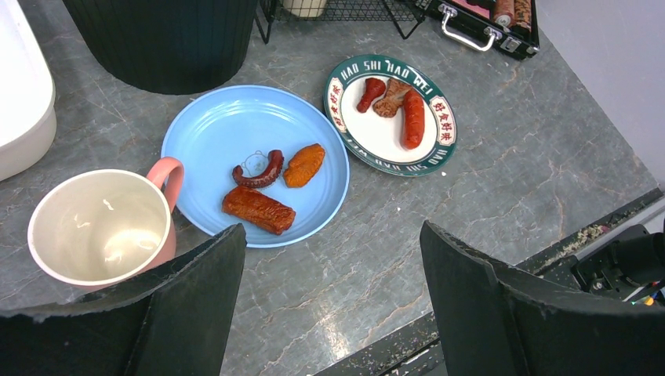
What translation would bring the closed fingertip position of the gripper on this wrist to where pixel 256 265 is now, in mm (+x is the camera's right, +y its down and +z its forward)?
(-82, 59, 197)

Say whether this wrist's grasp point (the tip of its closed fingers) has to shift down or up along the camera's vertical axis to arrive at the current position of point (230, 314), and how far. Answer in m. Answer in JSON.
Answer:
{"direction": "down", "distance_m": 0.029}

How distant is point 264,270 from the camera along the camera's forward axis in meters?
0.35

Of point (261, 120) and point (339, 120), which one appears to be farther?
point (339, 120)

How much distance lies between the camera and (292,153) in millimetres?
408

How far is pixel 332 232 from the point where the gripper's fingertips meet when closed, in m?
0.24

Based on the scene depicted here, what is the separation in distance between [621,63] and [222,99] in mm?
766

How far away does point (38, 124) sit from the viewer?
269 mm

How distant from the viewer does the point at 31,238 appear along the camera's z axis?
0.21 m

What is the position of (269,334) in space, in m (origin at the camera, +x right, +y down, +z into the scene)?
(-0.066, 0.138, 0.324)

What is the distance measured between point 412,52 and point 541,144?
0.27 meters

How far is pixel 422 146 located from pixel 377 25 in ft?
0.79

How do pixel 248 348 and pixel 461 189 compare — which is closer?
pixel 248 348

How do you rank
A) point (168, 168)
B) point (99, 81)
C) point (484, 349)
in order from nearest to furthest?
point (484, 349) → point (168, 168) → point (99, 81)

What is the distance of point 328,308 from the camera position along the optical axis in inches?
13.83

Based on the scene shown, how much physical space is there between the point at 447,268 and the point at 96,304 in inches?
3.79

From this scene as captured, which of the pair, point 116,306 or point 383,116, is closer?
point 116,306

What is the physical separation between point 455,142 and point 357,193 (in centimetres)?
16.5

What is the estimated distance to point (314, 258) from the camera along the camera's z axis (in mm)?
368

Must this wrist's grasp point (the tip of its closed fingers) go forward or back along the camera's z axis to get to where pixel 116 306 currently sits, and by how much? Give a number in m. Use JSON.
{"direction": "back", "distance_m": 0.085}

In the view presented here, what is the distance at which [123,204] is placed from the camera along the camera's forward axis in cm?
26.9

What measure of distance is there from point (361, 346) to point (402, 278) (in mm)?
89

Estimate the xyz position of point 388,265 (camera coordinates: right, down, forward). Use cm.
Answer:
(5.8, 8.8, 39.2)

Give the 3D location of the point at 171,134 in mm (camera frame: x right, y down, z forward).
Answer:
(-172, -57, 348)

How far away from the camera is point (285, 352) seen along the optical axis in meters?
0.32

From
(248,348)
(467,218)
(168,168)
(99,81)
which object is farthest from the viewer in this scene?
(467,218)

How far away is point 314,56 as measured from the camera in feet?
1.62
